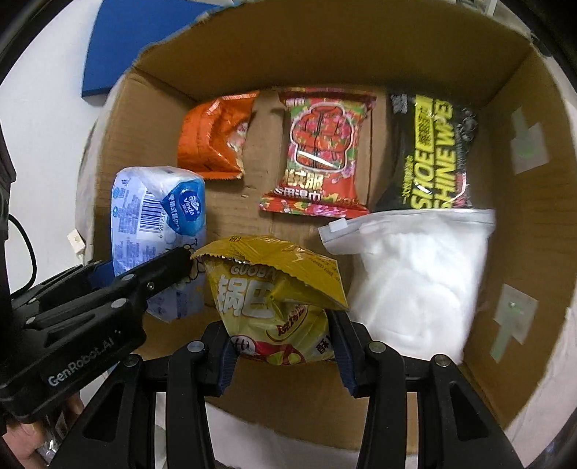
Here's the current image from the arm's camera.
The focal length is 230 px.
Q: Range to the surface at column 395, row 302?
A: 0.122 meters
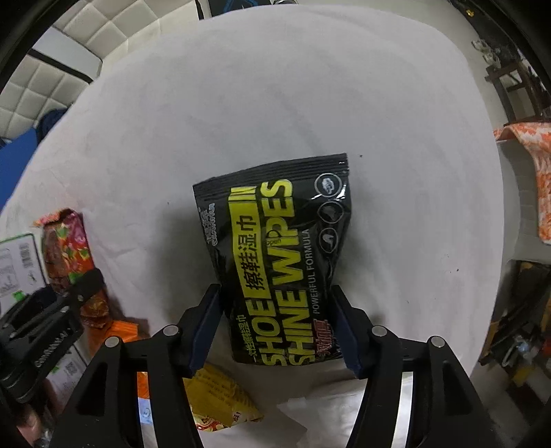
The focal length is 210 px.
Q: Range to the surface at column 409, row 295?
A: 0.132 meters
